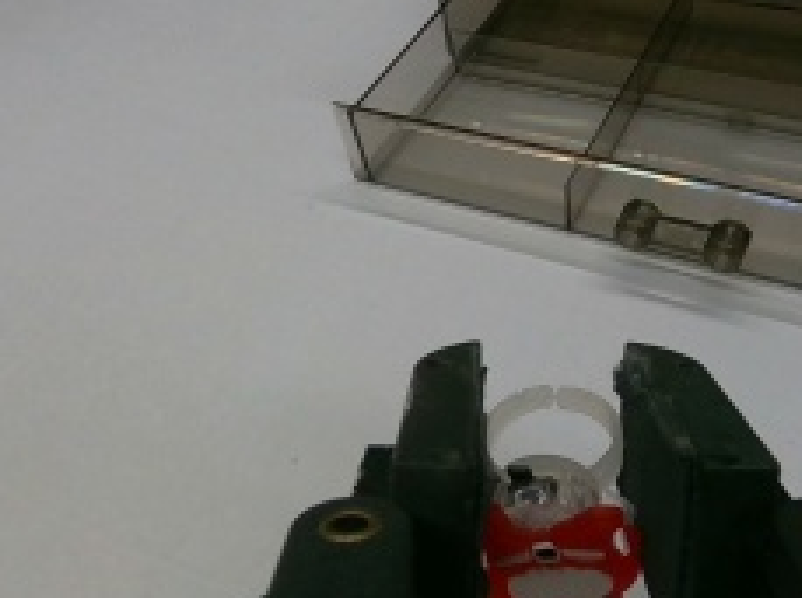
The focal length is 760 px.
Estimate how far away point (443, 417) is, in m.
0.084
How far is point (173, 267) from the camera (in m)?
0.241
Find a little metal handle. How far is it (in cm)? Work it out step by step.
Position in the image: (635, 229)
Edge pixels: (617, 221), (743, 250)
Apparent size = √((743 − 617)² + (250 − 221)²) = 129 px
True size ≈ 3.5 cm
Depth = focal length × true size / apparent size = 760 × 3.5 / 129 = 20.6 cm
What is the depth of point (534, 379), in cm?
20.0
